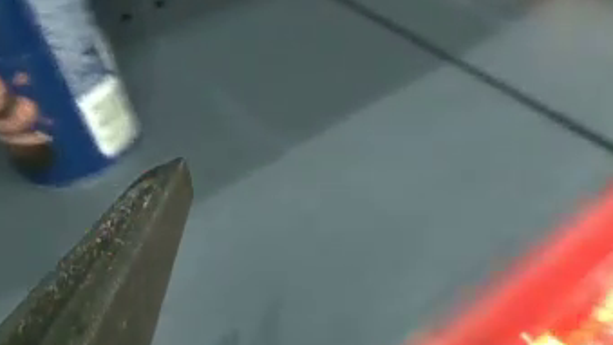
Q1. Tell me which of the point at column 62, row 89 and the point at column 170, row 125 is more distant from the lens.
A1. The point at column 170, row 125, by depth.

Q2. Taking depth into account, what's the distance between the point at column 494, row 53 and the point at column 170, row 125? In centimetres, please.
A2. That's roughly 19 cm.

Q3. Quick one: depth of the point at column 418, row 91? In centimetres, please.
A3. Estimated at 33 cm.

Q4. depth from camera for the point at column 494, row 53
In centimetres, please.
A4. 35 cm or so.

Q5. I need the actual distance from the point at column 263, row 46 to the point at column 62, row 89, not the on-screen one. In centimetres, please.
A5. ~14 cm

Q6. From where the camera stands, is the point at column 263, row 46 or the point at column 230, row 176 closer?
A6. That would be the point at column 230, row 176.

